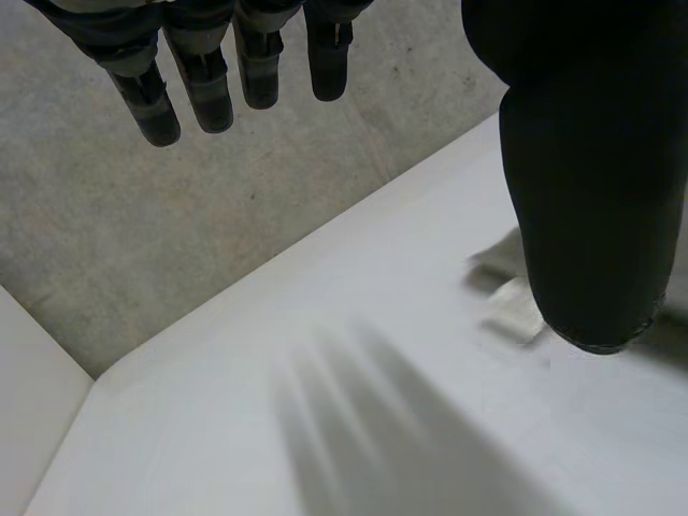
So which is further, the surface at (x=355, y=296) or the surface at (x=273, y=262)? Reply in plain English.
It's the surface at (x=273, y=262).
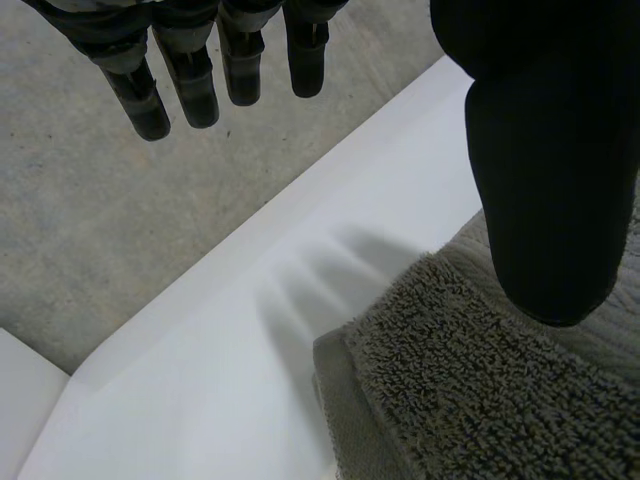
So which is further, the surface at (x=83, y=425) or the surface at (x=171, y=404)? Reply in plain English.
It's the surface at (x=83, y=425).
